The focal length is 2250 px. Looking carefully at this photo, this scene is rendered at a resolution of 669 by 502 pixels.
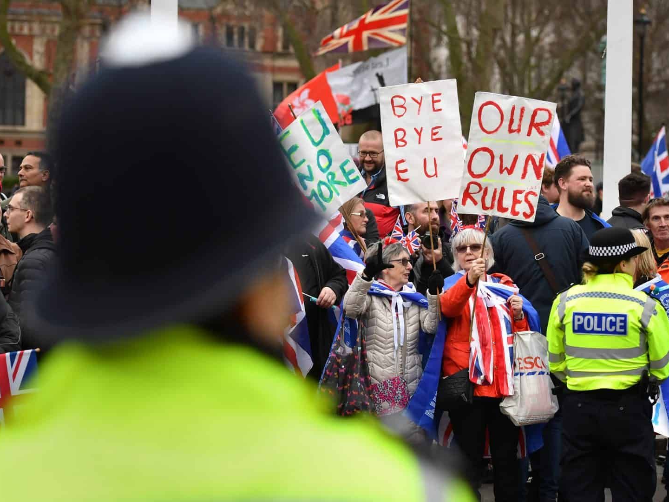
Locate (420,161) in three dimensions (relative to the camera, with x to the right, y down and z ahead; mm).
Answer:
(554, -572, 14454)

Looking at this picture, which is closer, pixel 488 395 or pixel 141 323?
pixel 141 323

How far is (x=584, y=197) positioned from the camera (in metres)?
15.8

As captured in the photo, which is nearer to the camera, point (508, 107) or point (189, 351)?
point (189, 351)

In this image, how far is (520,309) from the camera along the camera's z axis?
13.6 metres

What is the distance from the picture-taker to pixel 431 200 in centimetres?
1452

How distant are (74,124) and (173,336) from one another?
0.22m

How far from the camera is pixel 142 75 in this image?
2109 millimetres

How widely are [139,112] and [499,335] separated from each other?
1148 cm

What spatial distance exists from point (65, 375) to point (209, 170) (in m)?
0.28

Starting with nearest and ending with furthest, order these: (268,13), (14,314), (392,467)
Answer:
(392,467) < (14,314) < (268,13)

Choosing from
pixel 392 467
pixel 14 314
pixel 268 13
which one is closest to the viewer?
pixel 392 467

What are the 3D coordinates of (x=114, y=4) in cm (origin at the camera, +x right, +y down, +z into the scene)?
(-765, -857, 7830)

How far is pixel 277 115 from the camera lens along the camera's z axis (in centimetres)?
1816

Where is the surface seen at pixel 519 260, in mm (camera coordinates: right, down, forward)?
(1228, 63, 14917)

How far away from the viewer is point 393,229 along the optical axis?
655 inches

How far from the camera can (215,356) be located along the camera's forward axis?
215 cm

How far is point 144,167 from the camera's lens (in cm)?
207

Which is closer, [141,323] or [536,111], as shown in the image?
[141,323]

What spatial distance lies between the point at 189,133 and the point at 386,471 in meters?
0.36

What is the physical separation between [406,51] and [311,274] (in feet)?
62.1

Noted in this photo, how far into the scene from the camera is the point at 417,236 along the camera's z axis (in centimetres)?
1517

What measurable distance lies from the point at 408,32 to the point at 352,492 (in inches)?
2534
